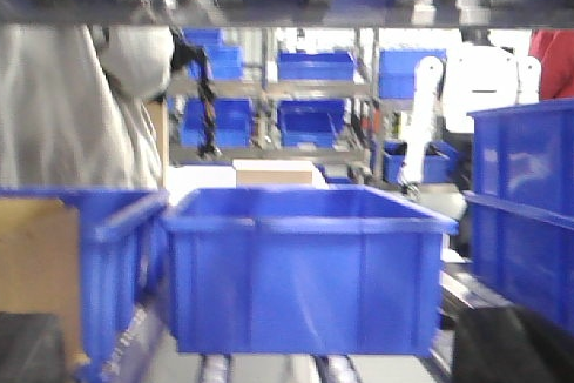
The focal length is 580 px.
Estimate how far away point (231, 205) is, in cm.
109.7
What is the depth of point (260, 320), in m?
0.710
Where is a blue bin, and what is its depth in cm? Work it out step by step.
Position in the image: (284, 269)
Opposite edges: (170, 270), (439, 270)
Size in the image = 439 - 170 = 269 px
Physical size ~ 32.8 cm
Depth = focal length * physical size / size in the image = 580 * 32.8 / 269 = 70.7 cm
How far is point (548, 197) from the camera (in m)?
0.814
